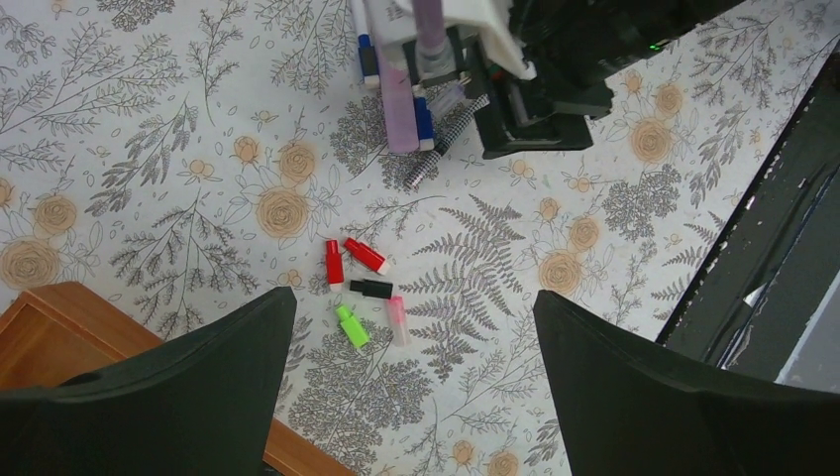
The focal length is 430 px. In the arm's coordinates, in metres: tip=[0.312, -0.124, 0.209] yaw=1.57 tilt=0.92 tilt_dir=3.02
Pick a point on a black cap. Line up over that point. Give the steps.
Black cap: at (371, 288)
Spot straight below the gripper: (380, 275)
Offset right in the picture ≈ -0.007 m
Offset up in the picture ≈ -0.009 m
Picture right, in the arm's axes = (cos(yaw), sin(yaw)) = (cos(1.57), sin(1.57)) = (0.001, 1.000)
Picture up, in the arm's axes = (-sin(yaw), cos(yaw)) = (-1.000, 0.001)
Move = offset right × picture right + offset up × picture up = -0.007 × (0.001, 1.000) + (-0.009) × (-1.000, 0.001) = (0.009, -0.007) m
New position = tip + move = (0.312, -0.124) + (0.009, -0.007) = (0.321, -0.131) m
Length of the move = √(0.009² + (-0.007)²) = 0.011 m
Lined up before the move (within 0.02 m)? 0.011 < 0.02, so yes
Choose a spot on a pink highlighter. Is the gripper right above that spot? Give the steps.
Pink highlighter: at (394, 302)
Spot straight below the gripper: (380, 275)
Offset right in the picture ≈ 0.011 m
Offset up in the picture ≈ -0.021 m
Picture right, in the arm's axes = (cos(yaw), sin(yaw)) = (cos(1.57), sin(1.57)) = (0.001, 1.000)
Picture up, in the arm's axes = (-sin(yaw), cos(yaw)) = (-1.000, 0.001)
Move = offset right × picture right + offset up × picture up = 0.011 × (0.001, 1.000) + (-0.021) × (-1.000, 0.001) = (0.021, 0.011) m
New position = tip + move = (0.312, -0.124) + (0.021, 0.011) = (0.333, -0.113) m
Length of the move = √(0.021² + 0.011²) = 0.024 m
Lined up (within 0.02 m)? 0.024 ≥ 0.02, so no
